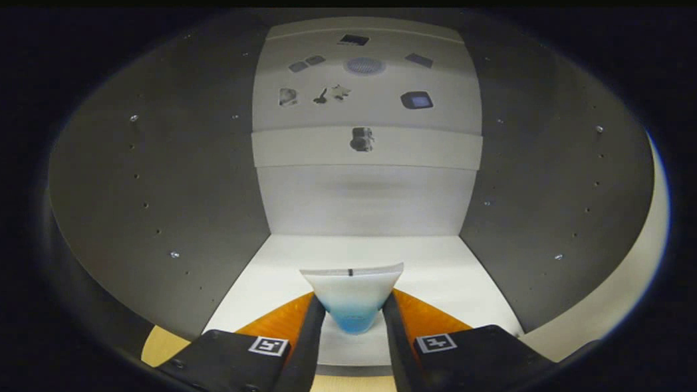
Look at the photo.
Prompt: Is it the spot at 485,214 or the spot at 396,236 that's closer to the camera?
Response: spot at 485,214

Prompt: Estimate the distance from the camera to the spot at 520,299. Report lengths in mm. Digits only.
Response: 139

Prompt: Depth-wise, the spot at 305,232 or the spot at 374,165: which comes first?
Response: spot at 374,165

Prompt: How far from the camera would you say the spot at 378,131 is in mm? Digits only.
Response: 268

Prompt: How far apart, point to point, are the spot at 429,155 and the spot at 378,131 in mm? Digits only.
Response: 78

